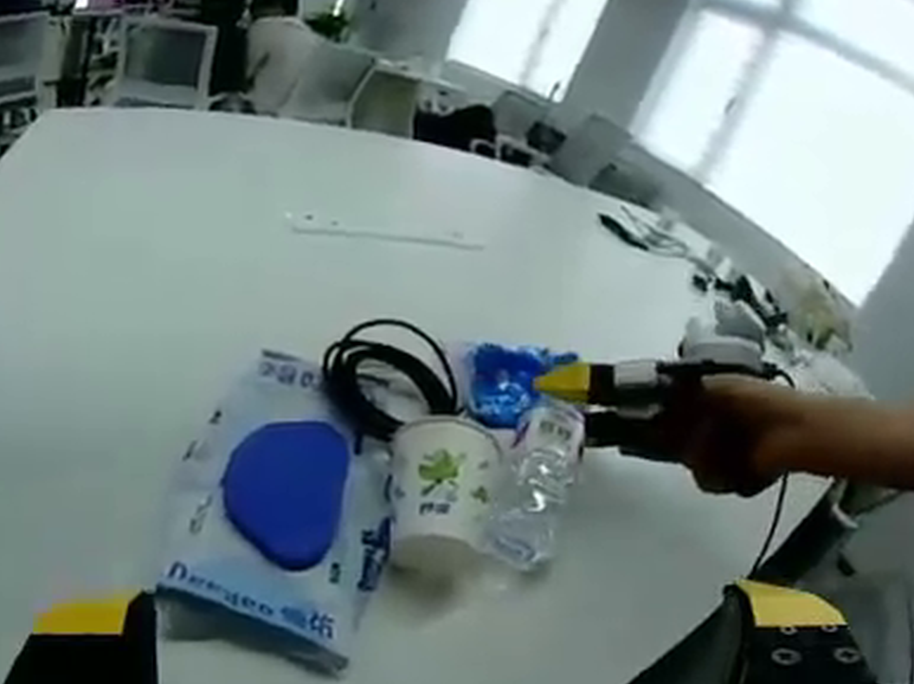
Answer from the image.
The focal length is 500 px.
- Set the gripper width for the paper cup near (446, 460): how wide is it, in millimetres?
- ~60 mm.
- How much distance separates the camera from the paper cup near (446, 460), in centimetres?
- ~28.9 cm.
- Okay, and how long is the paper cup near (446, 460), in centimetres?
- ~9.6 cm.
